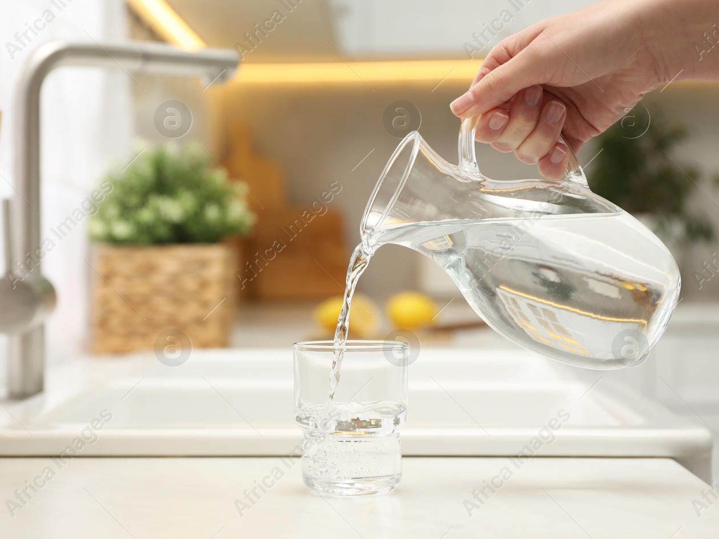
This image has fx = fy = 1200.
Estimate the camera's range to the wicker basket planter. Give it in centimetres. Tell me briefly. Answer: 139.6 centimeters.
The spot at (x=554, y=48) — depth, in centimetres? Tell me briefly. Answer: Somewhere near 80.8 centimeters.
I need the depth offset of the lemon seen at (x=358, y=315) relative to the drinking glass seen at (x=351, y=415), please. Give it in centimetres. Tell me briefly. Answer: 83.6 centimeters behind.
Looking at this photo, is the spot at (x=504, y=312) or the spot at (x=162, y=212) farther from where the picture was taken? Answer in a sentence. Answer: It's the spot at (x=162, y=212).
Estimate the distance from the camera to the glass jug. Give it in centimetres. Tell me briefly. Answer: Around 74.5 centimeters.
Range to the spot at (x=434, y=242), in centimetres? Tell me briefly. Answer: About 76.2 centimeters from the camera.
